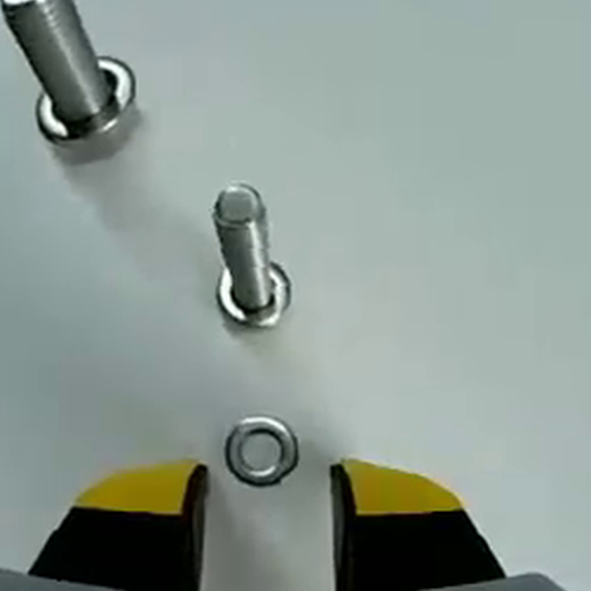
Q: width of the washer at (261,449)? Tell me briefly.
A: Somewhere near 0.8 inches.
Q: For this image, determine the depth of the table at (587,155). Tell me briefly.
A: Estimated at 6.3 inches.
